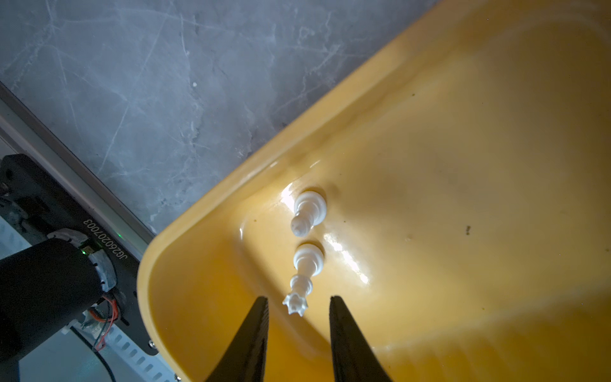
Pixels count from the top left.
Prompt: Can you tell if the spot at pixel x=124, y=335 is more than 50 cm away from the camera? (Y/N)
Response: N

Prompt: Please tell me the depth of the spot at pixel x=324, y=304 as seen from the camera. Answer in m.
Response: Around 0.152 m.

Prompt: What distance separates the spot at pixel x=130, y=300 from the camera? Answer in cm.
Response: I'd estimate 19.1 cm.

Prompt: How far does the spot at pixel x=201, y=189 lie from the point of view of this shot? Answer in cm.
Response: Approximately 15.1 cm.

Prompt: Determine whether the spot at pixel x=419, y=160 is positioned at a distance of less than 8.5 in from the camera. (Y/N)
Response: Y

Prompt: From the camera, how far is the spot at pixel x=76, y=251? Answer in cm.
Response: Roughly 17.2 cm.

